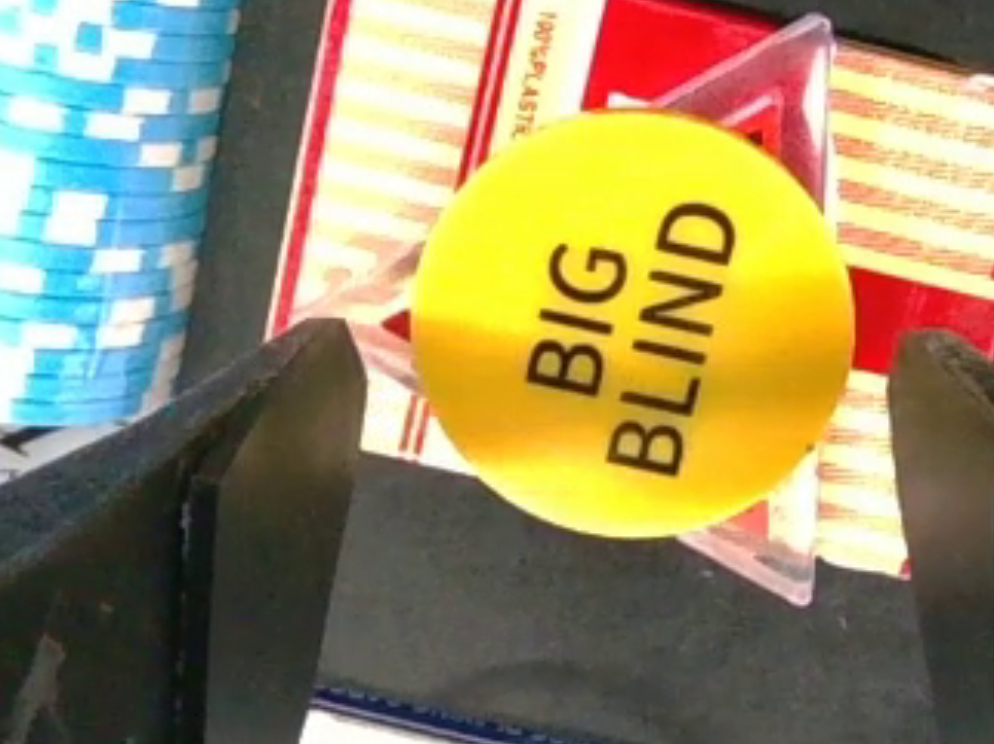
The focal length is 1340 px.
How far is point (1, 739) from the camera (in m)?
0.07
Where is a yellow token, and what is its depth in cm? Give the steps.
Pixel: (628, 279)
Opposite edges: (412, 324), (853, 324)
Span in pixels = 853 - 412 = 441 px
Actual span ≈ 5.0 cm
Distance = focal length * actual span / span in pixels = 1340 * 5.0 / 441 = 15.2 cm
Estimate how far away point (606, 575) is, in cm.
18.4
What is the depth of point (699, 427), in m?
0.15
